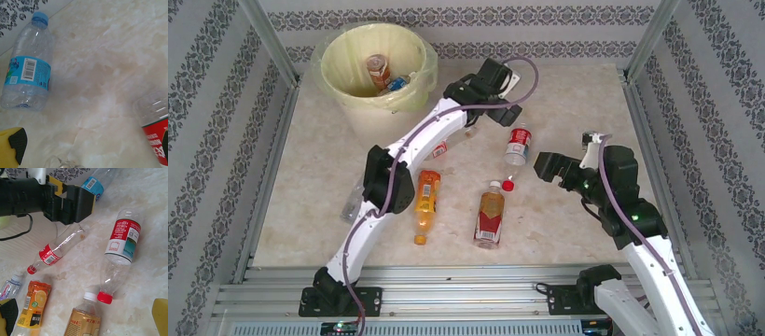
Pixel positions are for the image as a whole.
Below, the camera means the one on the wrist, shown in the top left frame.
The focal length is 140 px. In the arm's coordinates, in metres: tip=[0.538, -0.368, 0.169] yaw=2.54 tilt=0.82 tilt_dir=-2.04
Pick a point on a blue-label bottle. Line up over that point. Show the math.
Blue-label bottle: pixel (27, 75)
Spot straight below the gripper: (106, 136)
Gap right in the image ~ -0.116 m
Gap up in the image ~ 0.088 m
Image right, in the arm's axes = (cos(yaw), sin(yaw)) = (cos(2.54), sin(2.54)) = (-0.824, 0.566)
Image up, in the arm's axes = (-sin(yaw), cos(yaw)) = (-0.566, -0.824)
Move = gap right * image right + gap up * image up = -0.116 * (-0.824, 0.566) + 0.088 * (-0.566, -0.824) = (0.046, -0.138) m
Goal = tip + move = (0.538, -0.368) + (0.046, -0.138) = (0.584, -0.506) m
Distance to move = sqrt(0.046**2 + (-0.138)**2) = 0.145 m
Lined up already (within 0.02 m)? 0.145 >= 0.02, so no
